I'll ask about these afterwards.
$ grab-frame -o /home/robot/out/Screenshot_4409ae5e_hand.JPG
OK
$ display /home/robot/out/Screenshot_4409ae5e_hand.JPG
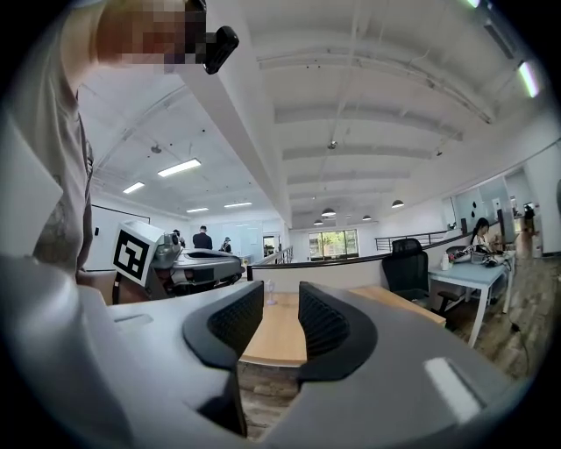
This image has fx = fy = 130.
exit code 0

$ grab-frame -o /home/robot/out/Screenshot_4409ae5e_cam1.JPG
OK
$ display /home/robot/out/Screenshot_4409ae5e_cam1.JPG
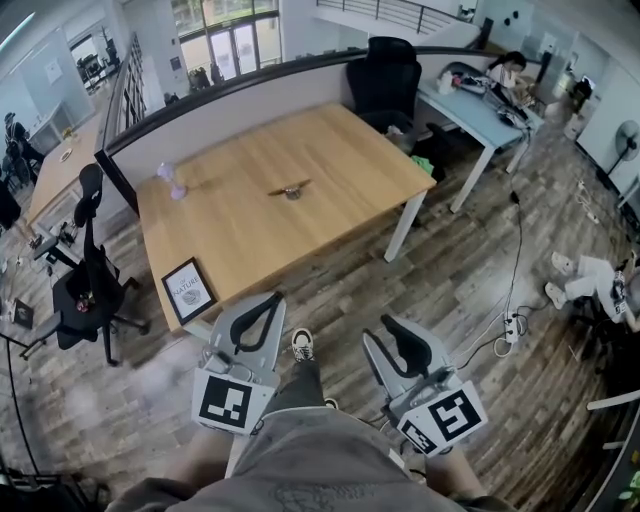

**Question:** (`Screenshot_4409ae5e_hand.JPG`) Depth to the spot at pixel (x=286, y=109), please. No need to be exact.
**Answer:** 2.2 meters

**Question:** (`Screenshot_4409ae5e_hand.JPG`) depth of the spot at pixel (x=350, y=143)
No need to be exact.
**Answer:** 3.3 meters

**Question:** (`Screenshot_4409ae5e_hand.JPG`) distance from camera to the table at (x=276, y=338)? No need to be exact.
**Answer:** 0.5 meters

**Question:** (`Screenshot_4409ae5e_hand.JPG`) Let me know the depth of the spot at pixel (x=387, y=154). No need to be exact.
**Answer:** 3.3 meters

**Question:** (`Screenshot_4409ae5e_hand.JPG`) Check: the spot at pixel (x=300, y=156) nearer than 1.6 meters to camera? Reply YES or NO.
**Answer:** NO

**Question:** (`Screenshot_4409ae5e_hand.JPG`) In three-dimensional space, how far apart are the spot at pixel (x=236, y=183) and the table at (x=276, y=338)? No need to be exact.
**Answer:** 5.3 meters

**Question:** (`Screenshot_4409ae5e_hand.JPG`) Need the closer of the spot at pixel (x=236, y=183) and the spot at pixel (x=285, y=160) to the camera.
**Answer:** The spot at pixel (x=285, y=160)

